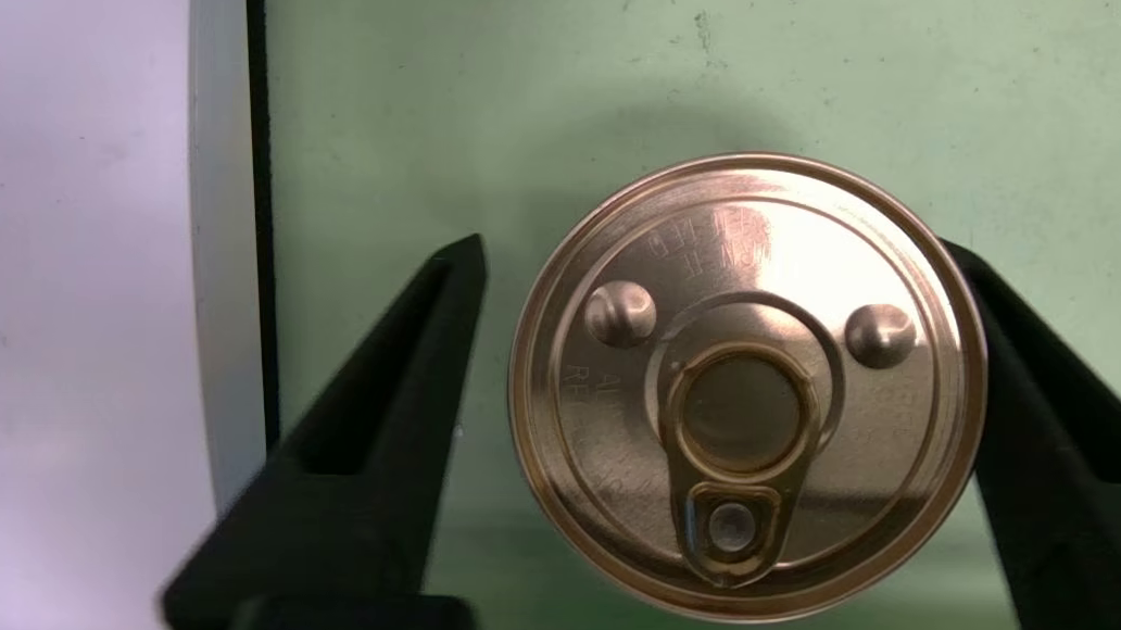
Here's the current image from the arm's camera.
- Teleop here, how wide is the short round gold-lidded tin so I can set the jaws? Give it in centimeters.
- Roughly 6.6 cm.
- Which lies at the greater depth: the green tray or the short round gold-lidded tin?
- The green tray sits farther back.
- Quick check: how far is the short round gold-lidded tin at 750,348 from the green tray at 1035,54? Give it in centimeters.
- roughly 8.2 cm
